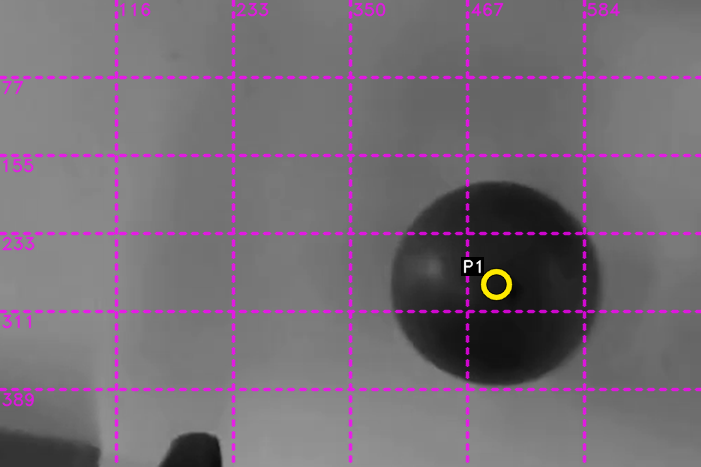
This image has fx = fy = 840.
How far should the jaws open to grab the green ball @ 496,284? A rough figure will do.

44 millimetres

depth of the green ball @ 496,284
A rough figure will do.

177 millimetres

